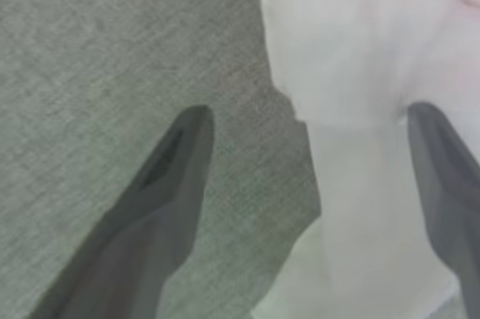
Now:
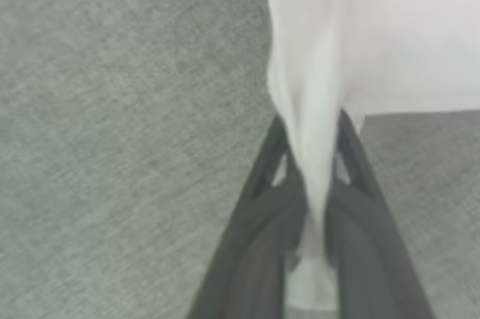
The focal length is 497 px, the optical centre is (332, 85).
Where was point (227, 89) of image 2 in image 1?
[53, 97]
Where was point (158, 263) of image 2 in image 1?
[18, 281]
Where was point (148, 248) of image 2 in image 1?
[5, 267]
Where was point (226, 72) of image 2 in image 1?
[49, 81]
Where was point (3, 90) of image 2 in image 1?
out of view
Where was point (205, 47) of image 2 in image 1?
[23, 58]
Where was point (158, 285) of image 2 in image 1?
[23, 303]
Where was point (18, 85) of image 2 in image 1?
out of view
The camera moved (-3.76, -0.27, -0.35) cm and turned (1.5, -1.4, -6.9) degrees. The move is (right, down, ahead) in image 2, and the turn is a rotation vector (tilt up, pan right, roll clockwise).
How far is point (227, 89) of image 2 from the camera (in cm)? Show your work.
In image 1: (53, 97)
Lens distortion: small
Without the rotation = (53, 97) rotated by (-1.5, 1.4, 6.9) degrees = (69, 77)
Disparity in x = 69 - 227 = -158 px
Pixels from centre = 69 - 332 = -263 px
Depth = (focal length * move right - pixels from centre * move ahead) / disparity = (497 * (-3.76) - (-263) * (-0.35)) / (-158) = (-1868.72 - 92.05) / (-158) = -1960.77 / (-158) = 12.4 cm
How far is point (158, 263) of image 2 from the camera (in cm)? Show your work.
In image 1: (18, 281)
Lens distortion: too large to triangulate
Depth by eye: about 12.9 cm
